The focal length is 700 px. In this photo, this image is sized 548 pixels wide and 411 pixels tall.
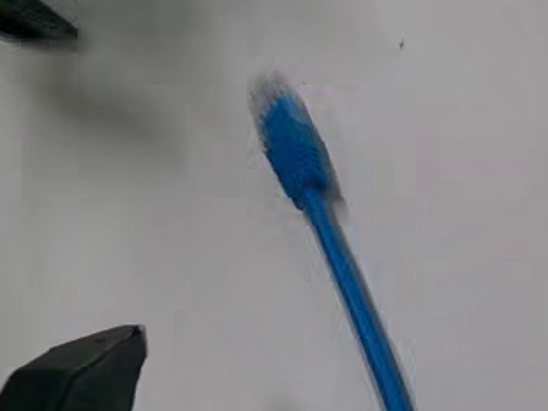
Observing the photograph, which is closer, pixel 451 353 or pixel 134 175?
pixel 451 353

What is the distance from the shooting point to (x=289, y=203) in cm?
17.8

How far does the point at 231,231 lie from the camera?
17.8 centimetres

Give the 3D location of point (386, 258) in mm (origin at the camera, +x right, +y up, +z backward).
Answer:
(26, -12, -159)

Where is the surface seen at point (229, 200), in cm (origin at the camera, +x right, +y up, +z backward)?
(-1.1, 0.1, -18.5)

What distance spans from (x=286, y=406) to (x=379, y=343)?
0.02 meters

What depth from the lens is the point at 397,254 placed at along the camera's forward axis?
158 millimetres

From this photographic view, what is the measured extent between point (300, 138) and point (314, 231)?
2.6 centimetres

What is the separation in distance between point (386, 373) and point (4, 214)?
0.13 metres

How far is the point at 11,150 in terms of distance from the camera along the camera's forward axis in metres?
0.23

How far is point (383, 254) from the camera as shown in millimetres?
160

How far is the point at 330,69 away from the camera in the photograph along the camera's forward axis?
20.3 cm

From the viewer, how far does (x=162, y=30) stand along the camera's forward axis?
23.9cm

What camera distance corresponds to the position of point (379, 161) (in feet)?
0.58

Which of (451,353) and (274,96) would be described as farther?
(274,96)

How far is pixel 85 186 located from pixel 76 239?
0.060 ft

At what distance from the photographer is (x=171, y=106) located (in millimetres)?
215

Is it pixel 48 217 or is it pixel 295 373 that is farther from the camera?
pixel 48 217

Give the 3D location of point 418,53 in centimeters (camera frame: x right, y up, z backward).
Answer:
(4.0, 4.1, -19.5)

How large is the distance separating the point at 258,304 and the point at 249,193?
0.111 ft

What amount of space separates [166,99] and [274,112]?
0.04 metres
